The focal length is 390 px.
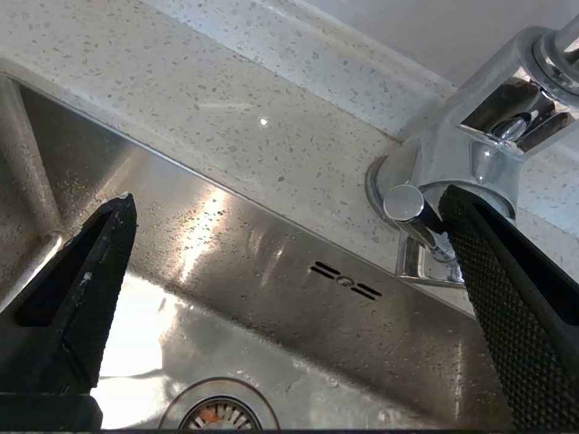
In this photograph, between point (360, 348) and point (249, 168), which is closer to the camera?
point (249, 168)

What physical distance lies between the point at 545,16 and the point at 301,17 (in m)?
0.126

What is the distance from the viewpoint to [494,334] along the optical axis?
0.089 m

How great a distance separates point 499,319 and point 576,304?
0.046ft

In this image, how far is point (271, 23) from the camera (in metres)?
0.244

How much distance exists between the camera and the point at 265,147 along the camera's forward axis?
23.9 centimetres

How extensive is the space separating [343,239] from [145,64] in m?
0.162

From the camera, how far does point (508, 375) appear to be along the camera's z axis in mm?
84

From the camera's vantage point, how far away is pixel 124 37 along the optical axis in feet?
0.779

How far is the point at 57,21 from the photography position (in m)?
0.226

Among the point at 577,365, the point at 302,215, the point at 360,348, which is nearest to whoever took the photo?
the point at 577,365

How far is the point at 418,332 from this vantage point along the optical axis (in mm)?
287

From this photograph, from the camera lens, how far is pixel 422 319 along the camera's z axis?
0.273 metres

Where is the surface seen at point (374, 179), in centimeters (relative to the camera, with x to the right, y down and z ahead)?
(5.3, -2.3, 25.1)

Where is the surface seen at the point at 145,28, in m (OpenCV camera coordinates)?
(-0.094, -0.122, 0.245)

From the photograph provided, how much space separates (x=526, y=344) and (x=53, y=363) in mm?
88

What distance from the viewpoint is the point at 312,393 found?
1.307ft

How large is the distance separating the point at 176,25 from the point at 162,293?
25.6cm

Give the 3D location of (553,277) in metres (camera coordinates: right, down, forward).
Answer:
(0.054, 0.012, 0.084)

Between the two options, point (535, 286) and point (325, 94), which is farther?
point (325, 94)

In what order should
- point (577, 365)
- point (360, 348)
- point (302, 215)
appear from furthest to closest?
point (360, 348) → point (302, 215) → point (577, 365)

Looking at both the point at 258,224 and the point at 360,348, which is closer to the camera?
the point at 258,224

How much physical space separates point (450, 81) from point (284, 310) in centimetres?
21.0
